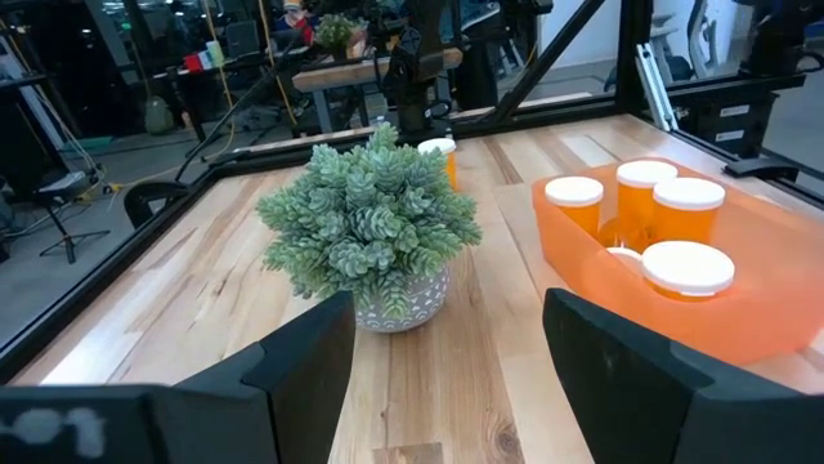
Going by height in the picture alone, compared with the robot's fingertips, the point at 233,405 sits lower.
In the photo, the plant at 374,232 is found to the left of the gripper.
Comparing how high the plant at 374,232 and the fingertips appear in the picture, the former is higher.
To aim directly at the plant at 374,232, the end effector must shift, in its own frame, down.
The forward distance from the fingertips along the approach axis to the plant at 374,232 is 143 mm.
